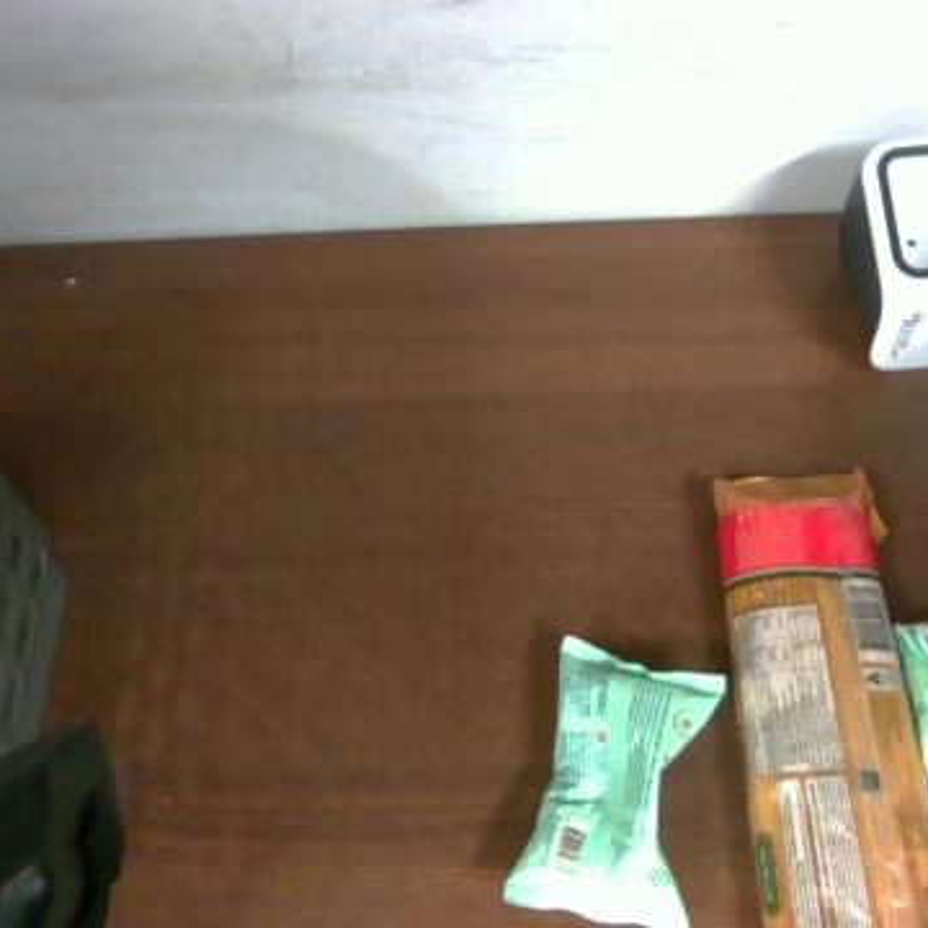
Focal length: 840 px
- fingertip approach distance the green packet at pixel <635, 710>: 24.5 centimetres.
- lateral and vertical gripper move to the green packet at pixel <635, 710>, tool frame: Right 5.0 centimetres; down 21.6 centimetres.
